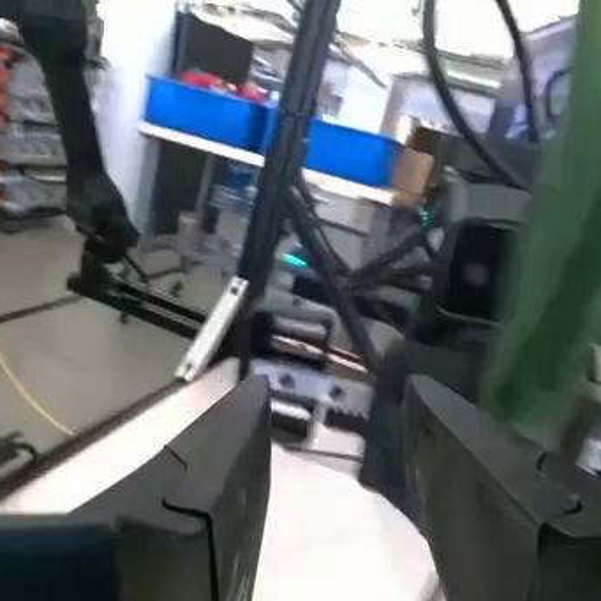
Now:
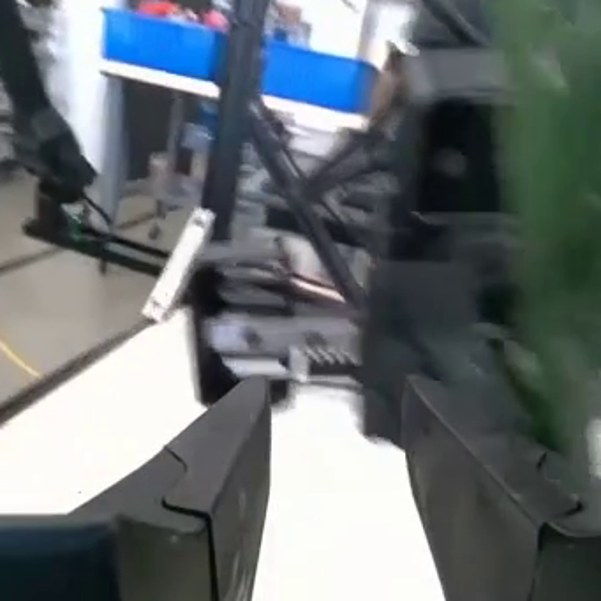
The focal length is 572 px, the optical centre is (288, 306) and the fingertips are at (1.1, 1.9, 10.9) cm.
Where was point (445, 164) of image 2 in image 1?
[471, 275]
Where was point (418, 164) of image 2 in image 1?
[448, 270]
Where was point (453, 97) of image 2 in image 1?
[485, 225]
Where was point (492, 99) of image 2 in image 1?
[515, 230]
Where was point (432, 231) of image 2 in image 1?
[452, 324]
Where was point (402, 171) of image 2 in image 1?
[436, 274]
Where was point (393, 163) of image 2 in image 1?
[431, 268]
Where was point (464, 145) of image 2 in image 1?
[491, 263]
